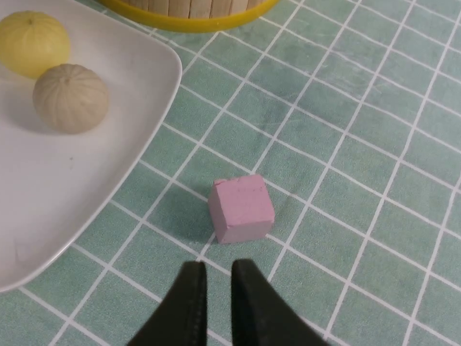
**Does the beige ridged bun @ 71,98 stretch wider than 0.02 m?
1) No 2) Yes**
2

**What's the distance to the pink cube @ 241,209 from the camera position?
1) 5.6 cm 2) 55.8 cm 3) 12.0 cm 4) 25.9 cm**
4

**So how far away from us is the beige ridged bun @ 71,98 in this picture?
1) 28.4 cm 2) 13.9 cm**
1

